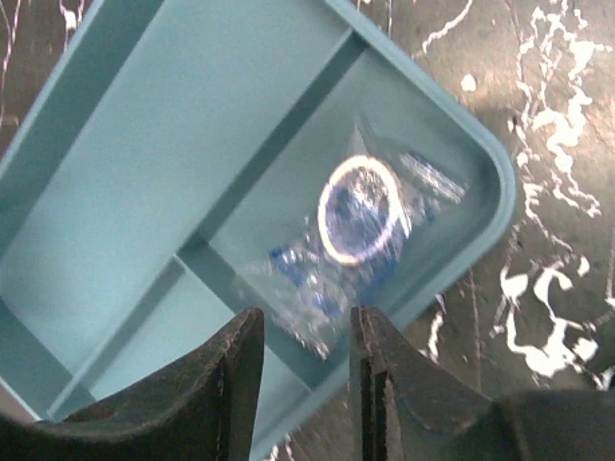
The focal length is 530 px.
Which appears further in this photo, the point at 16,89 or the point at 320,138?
the point at 16,89

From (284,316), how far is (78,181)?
110 millimetres

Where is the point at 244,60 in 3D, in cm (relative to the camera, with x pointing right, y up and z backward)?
(-2.4, 6.4, -20.4)

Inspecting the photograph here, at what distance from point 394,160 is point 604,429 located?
16.7cm

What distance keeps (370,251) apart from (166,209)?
0.09m

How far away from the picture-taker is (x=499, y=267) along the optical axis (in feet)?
0.62

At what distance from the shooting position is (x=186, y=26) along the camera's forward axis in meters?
0.21

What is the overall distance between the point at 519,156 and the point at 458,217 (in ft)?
0.10

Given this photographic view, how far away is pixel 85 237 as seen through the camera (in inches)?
9.54

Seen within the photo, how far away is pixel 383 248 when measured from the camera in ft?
0.60

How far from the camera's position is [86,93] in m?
0.22

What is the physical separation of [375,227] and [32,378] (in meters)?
0.18

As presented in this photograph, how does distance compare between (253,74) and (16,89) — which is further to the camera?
(16,89)

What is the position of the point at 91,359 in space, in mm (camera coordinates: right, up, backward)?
(-99, -60, -244)

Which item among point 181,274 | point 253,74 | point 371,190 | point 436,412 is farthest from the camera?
point 181,274

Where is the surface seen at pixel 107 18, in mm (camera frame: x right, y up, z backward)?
(-72, 77, -198)

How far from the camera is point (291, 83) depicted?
19.9 centimetres

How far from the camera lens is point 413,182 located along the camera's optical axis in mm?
193

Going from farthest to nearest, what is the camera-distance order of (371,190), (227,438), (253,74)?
1. (253,74)
2. (371,190)
3. (227,438)

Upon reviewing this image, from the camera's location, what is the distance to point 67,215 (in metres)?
0.24

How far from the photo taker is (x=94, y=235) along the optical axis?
0.24 meters

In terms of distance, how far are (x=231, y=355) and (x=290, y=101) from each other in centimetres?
12.0
